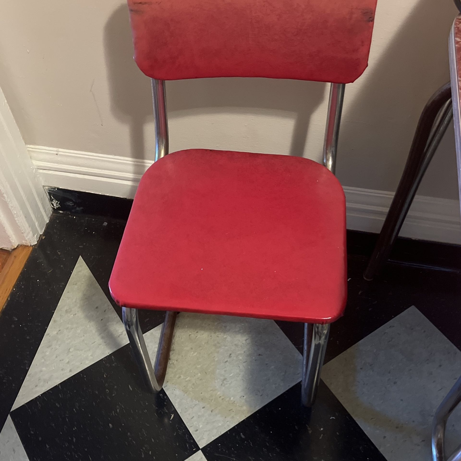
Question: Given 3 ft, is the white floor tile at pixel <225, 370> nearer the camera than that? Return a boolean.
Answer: false

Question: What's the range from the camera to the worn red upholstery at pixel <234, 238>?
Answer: It's about 4.0 ft away.

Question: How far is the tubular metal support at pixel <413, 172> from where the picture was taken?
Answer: 4.5 ft from the camera.

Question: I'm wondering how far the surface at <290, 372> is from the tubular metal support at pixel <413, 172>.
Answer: Just about 1.7 ft.

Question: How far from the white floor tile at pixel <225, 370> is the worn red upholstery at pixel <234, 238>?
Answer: roughly 1.4 ft

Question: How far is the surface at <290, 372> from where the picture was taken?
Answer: It's 5.0 ft away.

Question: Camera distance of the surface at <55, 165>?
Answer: Roughly 5.7 ft from the viewpoint.

